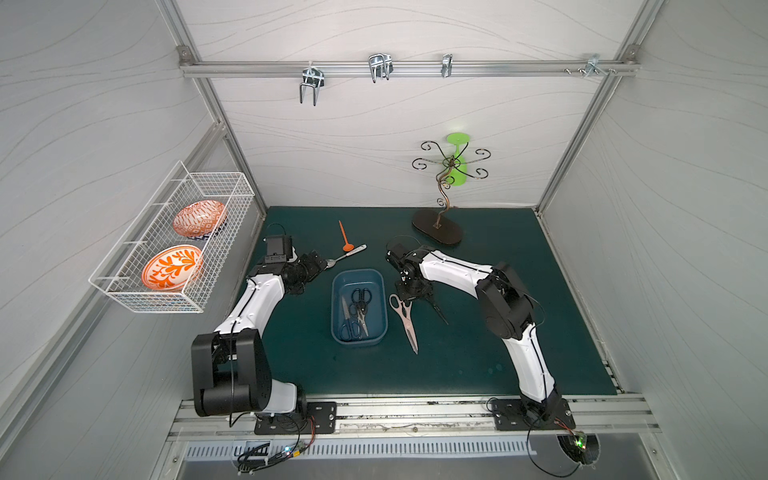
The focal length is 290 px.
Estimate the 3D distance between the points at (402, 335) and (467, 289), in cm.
36.3
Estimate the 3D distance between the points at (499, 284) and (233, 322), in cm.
50.8
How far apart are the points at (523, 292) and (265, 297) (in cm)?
50.4
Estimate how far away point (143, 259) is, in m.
0.627
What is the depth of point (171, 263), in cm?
64.4
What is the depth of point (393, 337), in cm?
88.8
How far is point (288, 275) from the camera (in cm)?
65.5
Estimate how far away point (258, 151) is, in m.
1.043
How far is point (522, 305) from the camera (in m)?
0.576
